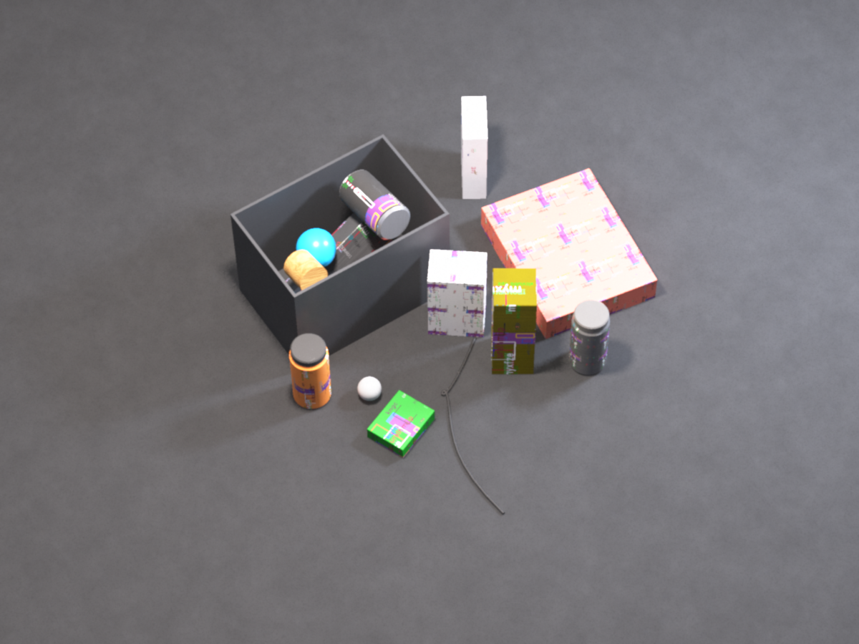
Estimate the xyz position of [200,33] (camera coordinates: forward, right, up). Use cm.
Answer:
(457.4, -42.4, 53.3)

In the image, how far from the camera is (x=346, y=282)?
13.239ft

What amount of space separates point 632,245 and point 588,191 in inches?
5.39

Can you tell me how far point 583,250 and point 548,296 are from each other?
0.376ft

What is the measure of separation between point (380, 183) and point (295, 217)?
16.3cm

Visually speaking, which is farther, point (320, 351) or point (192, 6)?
point (192, 6)

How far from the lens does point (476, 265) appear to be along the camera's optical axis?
4.084 m

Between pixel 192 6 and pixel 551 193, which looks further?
pixel 192 6

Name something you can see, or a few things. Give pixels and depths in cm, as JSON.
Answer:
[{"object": "jar", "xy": [310, 371], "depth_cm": 401.5}, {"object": "can", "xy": [374, 205], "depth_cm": 407.8}]

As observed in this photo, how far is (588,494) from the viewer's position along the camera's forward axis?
13.197 feet

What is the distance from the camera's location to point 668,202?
4351mm

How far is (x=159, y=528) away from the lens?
3.993 meters

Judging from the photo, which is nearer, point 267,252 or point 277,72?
point 267,252

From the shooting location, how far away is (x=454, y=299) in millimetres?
4106

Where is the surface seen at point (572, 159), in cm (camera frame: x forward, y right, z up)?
(440.6, 25.4, 29.0)

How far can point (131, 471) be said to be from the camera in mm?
4053

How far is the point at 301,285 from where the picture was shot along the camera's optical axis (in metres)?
4.036

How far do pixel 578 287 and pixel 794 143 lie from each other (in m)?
0.534
